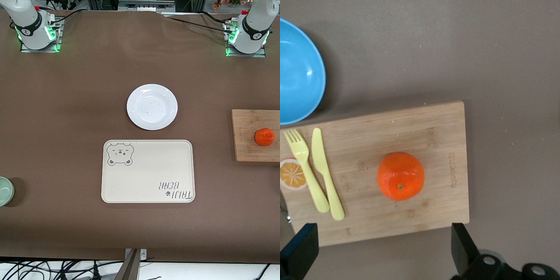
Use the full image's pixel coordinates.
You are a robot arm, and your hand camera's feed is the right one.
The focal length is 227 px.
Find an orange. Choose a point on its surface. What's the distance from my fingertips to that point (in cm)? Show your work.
Where the fingertips would meet: at (385, 227), depth ≈ 16.4 cm
Orange: at (401, 175), depth ≈ 33.0 cm
Ahead = object depth - fingertip depth = 33.0 - 16.4 = 16.6 cm
Right of the fingertips ≈ 1.2 cm
Down from the fingertips ≈ -1.4 cm
Straight-line distance = √(ahead² + right² + down²) = √(16.6² + 1.2² + (-1.4)²) = 16.7 cm
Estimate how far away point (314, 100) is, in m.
0.318
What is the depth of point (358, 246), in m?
0.453
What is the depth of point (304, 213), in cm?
40.4
